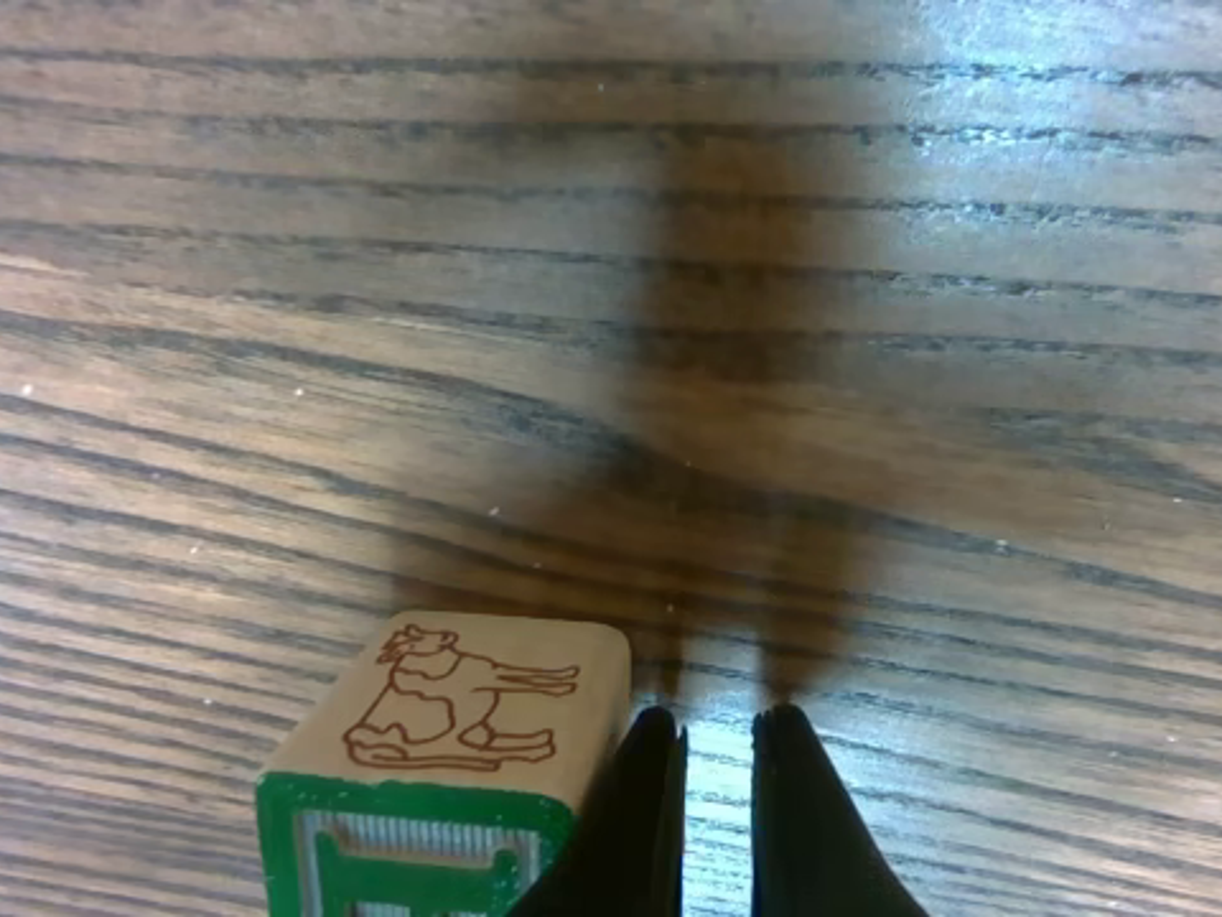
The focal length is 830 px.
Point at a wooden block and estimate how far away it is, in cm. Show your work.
Pixel: (426, 780)
Edge pixels: (268, 764), (599, 764)
Size in pixels = 599 − 268 = 331 px
True size ≈ 3.0 cm
Distance = focal length × true size / size in pixels = 830 × 3.0 / 331 = 7.5 cm
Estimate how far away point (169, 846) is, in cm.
11.5
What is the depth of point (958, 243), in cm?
8.5
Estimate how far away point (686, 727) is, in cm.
10.3
